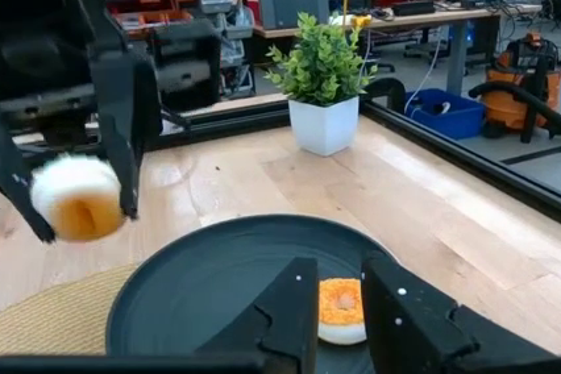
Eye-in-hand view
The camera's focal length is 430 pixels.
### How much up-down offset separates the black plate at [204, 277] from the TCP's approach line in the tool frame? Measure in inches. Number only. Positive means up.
-4.7

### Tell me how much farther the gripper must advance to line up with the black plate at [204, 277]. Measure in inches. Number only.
7.4

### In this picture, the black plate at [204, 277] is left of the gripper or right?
left

